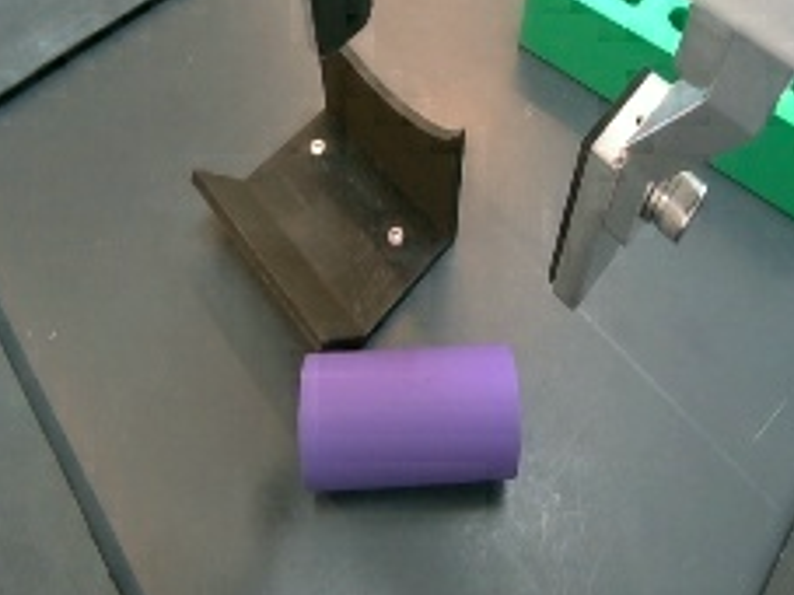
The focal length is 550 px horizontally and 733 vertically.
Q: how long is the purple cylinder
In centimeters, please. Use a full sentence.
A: At full length, the purple cylinder measures close to 10 cm.
